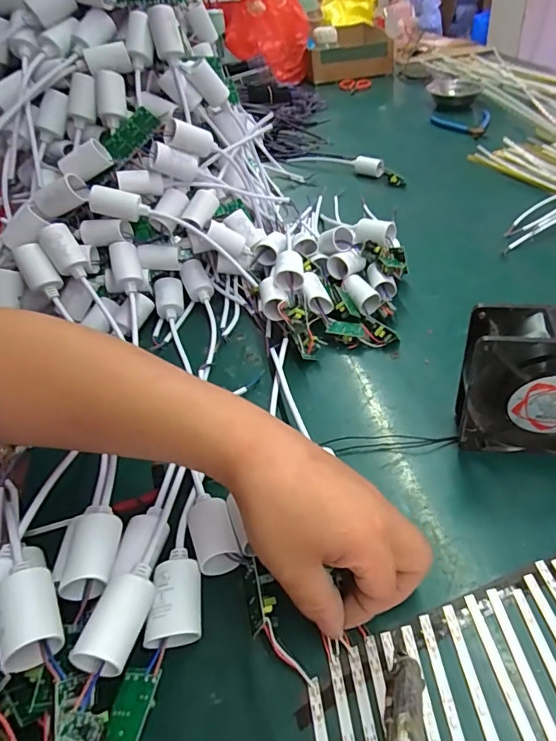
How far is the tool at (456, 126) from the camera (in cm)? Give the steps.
Edge pixels: (430, 123), (490, 120)
Real span across the view: about 12.2 cm
Span in the image = sqrt((490 - 430)^2 + (123 - 120)^2) = 60 px
Focal length: about 460 px
Distance = focal length * real span / span in the image = 460 * 12.2 / 60 = 93.5 cm
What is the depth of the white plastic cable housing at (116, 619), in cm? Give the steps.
Edge pixels: (138, 574), (88, 673)
Real span across the view: about 6.0 cm
Span in the image = sqrt((138 - 88)^2 + (673 - 574)^2) = 111 px
Distance = focal length * real span / span in the image = 460 * 6.0 / 111 = 24.9 cm
